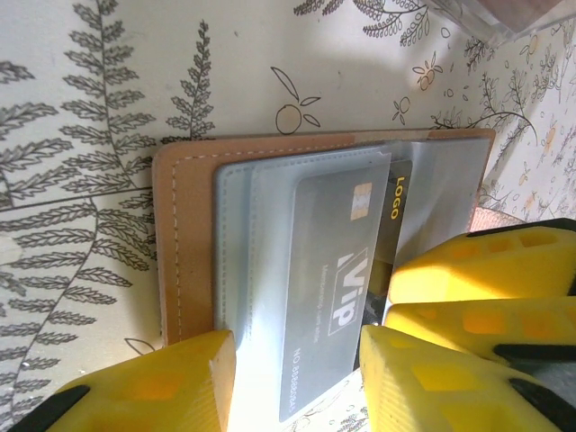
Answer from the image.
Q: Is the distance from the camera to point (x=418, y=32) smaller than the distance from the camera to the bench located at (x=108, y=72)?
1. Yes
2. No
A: 2. No
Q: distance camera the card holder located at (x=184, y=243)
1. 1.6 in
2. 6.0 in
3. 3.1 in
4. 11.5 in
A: 3. 3.1 in
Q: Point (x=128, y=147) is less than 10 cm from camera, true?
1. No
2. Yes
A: 2. Yes
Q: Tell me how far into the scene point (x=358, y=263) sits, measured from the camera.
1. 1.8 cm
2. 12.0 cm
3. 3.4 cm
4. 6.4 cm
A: 2. 12.0 cm
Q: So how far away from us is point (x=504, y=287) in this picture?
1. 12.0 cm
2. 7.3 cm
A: 1. 12.0 cm
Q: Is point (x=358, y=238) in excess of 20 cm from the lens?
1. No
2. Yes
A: 1. No
